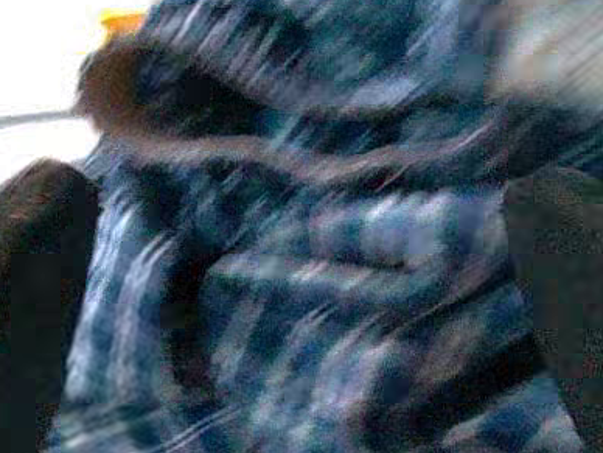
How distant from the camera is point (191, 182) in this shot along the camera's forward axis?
197mm

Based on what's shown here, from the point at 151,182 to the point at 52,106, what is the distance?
0.364 ft

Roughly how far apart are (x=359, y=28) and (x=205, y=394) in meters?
0.118

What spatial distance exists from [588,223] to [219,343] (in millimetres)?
127

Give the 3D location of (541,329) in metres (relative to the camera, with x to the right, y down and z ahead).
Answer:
(0.035, 0.015, 0.095)

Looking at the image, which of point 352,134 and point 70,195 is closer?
point 70,195

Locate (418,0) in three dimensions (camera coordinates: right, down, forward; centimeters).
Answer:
(3.3, -6.3, 17.3)

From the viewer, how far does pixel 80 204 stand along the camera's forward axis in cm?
9.0

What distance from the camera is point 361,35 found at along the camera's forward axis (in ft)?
0.610

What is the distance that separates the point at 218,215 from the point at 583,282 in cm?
12.6

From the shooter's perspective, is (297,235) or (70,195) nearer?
(70,195)

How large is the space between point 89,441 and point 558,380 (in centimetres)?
14.0

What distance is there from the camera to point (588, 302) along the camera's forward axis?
81mm

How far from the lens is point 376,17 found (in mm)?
185

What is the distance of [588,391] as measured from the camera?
83 millimetres

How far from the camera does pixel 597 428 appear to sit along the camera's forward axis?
80 mm

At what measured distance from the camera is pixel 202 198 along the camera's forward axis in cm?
19.3

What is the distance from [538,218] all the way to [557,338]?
1.7 centimetres

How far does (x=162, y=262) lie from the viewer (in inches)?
7.30

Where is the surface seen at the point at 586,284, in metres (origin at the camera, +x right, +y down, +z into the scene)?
(0.035, 0.007, 0.080)
